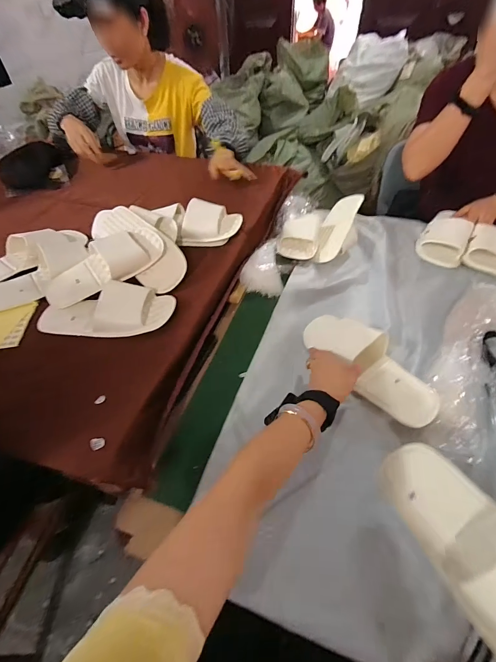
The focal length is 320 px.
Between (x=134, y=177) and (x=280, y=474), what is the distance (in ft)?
3.24

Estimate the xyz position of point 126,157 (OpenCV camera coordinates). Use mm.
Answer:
(-394, -564, 1054)

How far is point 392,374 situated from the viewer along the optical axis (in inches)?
22.78

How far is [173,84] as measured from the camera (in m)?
1.06

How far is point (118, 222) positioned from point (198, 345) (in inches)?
11.80

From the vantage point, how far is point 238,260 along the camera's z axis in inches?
29.45

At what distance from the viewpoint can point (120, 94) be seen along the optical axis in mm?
1107

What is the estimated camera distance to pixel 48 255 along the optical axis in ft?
2.07

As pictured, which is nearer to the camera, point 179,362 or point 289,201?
point 179,362

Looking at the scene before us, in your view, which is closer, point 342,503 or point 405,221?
point 342,503

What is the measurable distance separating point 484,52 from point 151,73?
0.92m

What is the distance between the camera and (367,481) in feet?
1.62

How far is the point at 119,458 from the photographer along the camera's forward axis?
1.499ft

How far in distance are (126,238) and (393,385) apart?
21.45 inches

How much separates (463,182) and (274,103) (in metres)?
1.75

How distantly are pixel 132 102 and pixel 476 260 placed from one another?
3.877 ft

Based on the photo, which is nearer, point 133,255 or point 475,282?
point 133,255

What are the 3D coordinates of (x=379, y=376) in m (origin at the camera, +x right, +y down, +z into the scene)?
(0.236, 0.082, 0.582)

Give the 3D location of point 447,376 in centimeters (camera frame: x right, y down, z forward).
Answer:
(35.1, 8.1, 57.0)

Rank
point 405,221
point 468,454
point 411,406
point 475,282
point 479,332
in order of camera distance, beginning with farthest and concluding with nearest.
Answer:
point 405,221, point 475,282, point 479,332, point 411,406, point 468,454

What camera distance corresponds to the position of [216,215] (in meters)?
0.71

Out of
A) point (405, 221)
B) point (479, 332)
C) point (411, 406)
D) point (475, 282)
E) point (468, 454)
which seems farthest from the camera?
point (405, 221)

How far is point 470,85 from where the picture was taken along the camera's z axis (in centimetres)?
77.2
